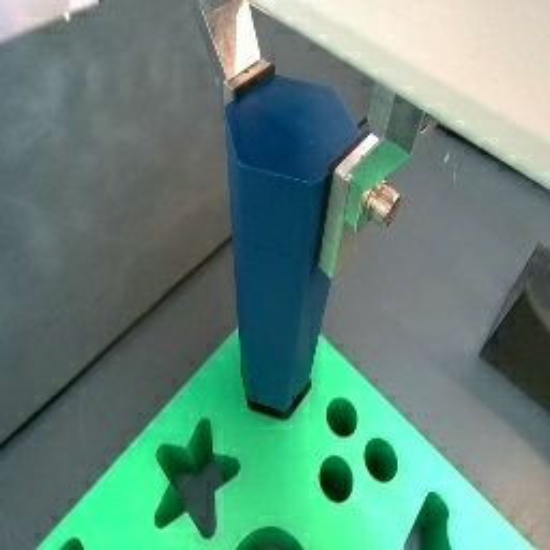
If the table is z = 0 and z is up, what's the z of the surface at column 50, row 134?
115 mm.
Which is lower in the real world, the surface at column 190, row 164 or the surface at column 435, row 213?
The surface at column 435, row 213.
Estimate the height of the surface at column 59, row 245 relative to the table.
66 mm.
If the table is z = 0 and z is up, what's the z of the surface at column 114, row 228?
55 mm.
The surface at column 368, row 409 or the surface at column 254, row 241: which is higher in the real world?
The surface at column 254, row 241.
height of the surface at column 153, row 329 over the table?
0 mm.
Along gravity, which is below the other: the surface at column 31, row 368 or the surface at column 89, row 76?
The surface at column 31, row 368.
